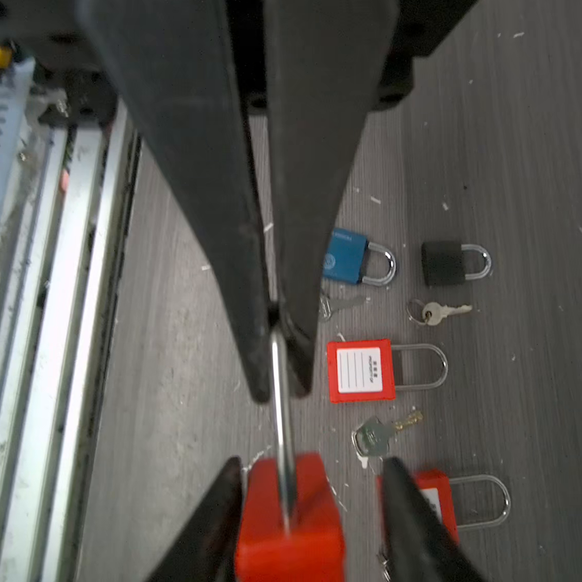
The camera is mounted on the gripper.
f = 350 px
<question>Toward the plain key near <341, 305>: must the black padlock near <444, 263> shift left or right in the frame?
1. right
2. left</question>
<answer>2.</answer>
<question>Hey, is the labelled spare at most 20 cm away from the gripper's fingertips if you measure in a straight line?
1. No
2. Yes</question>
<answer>2.</answer>
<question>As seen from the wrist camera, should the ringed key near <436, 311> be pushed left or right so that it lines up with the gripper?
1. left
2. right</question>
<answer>1.</answer>
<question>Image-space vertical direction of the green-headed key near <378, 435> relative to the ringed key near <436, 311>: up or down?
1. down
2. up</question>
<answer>1.</answer>
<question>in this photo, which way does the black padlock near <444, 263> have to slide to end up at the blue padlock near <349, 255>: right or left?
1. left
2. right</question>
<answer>1.</answer>
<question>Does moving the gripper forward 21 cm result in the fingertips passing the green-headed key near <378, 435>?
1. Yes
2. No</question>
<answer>1.</answer>
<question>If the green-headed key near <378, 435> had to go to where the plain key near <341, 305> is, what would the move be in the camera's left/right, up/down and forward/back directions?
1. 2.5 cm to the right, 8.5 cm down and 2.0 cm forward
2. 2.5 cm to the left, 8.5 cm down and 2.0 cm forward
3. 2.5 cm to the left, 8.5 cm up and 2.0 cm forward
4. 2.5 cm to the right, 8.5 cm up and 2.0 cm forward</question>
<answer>3.</answer>
